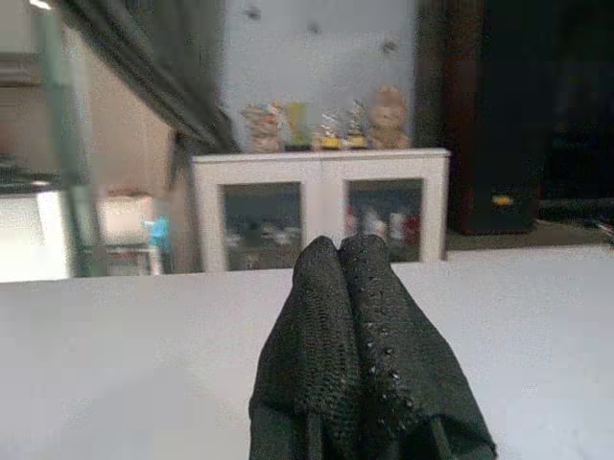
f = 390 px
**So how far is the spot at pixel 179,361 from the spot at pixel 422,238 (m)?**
About 0.853 metres, straight-line.

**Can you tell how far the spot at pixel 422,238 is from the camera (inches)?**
About 42.8 inches from the camera.

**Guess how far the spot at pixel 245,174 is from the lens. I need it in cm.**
I'd estimate 97.8 centimetres.

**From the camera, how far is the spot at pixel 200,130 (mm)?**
I'd say 1137 millimetres.

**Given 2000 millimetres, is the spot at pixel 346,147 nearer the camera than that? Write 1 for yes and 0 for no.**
1

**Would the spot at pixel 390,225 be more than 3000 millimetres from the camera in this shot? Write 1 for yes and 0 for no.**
0

